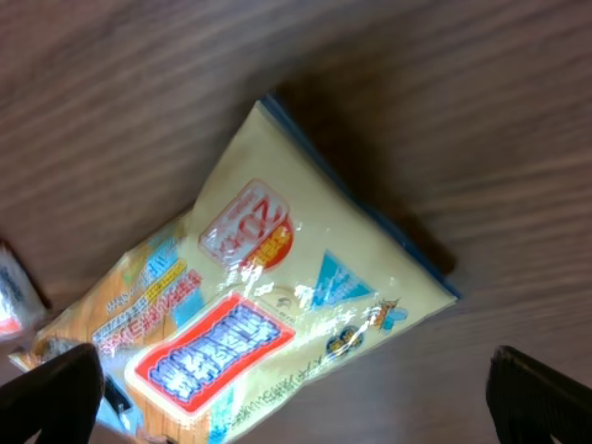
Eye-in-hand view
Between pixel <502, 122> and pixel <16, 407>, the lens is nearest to pixel <16, 407>.
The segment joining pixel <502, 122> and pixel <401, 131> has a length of 4 cm.
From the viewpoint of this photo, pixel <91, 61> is 18 cm away.
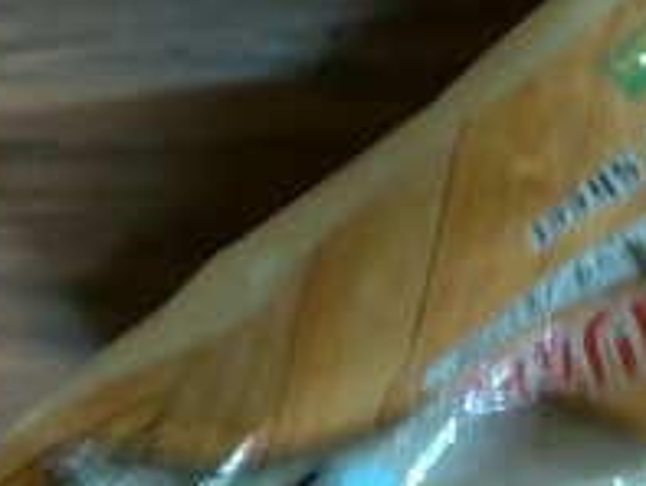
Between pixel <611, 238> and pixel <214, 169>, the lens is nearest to pixel <611, 238>.
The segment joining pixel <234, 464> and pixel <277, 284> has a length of 2 cm.
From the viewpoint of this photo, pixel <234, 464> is 11 cm away.
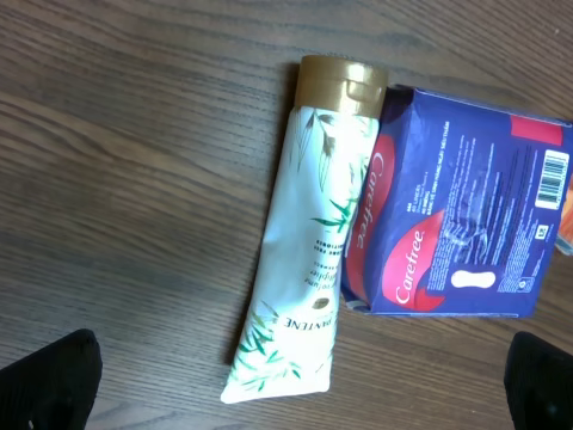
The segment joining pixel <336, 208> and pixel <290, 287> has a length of 5 cm.
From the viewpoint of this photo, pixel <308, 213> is 20 cm away.
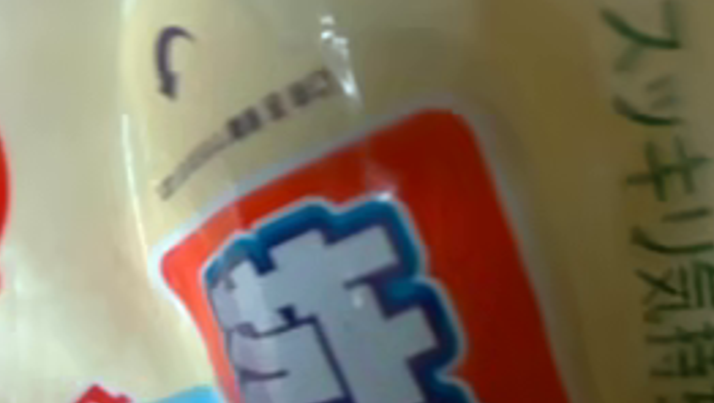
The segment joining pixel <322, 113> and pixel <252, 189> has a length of 1 cm.
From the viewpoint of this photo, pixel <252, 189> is 8 cm away.
